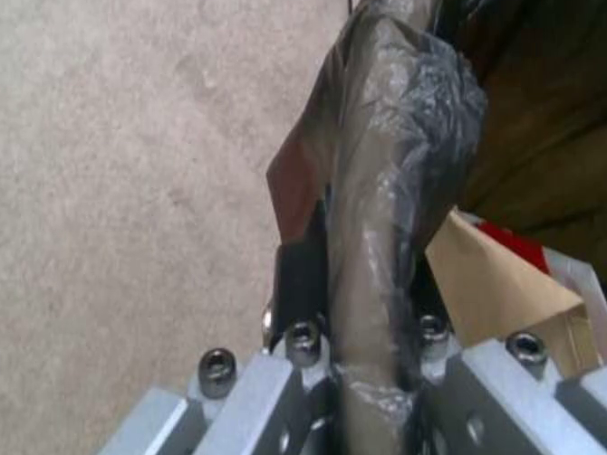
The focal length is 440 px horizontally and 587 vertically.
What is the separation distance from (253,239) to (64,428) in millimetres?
240

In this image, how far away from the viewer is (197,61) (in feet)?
2.128

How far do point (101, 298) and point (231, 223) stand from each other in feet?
0.519

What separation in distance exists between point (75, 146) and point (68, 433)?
0.957 ft

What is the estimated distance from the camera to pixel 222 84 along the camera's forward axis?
0.625 metres

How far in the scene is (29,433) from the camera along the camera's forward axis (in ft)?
1.438

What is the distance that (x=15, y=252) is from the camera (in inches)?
20.72

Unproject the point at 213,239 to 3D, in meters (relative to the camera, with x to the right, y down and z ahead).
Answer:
(-0.106, 0.010, 0.521)

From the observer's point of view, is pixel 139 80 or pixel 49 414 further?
pixel 139 80

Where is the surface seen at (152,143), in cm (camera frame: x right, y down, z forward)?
(-20.1, -8.4, 58.6)

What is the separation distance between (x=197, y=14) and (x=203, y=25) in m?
0.027

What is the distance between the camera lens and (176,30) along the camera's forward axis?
0.682 m

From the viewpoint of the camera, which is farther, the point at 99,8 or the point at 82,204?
the point at 99,8

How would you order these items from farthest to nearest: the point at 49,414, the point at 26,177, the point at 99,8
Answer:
1. the point at 99,8
2. the point at 26,177
3. the point at 49,414

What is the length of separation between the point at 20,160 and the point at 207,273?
0.997ft

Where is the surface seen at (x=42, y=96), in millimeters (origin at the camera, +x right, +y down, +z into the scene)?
(-383, -144, 638)

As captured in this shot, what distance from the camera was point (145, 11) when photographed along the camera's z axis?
0.706m

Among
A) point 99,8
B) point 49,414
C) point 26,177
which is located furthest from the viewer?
point 99,8

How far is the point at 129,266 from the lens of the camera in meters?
0.512

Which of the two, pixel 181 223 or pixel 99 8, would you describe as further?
pixel 99 8

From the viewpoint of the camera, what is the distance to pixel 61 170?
57.5cm

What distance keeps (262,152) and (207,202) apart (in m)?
0.085

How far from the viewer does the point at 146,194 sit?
55.2cm
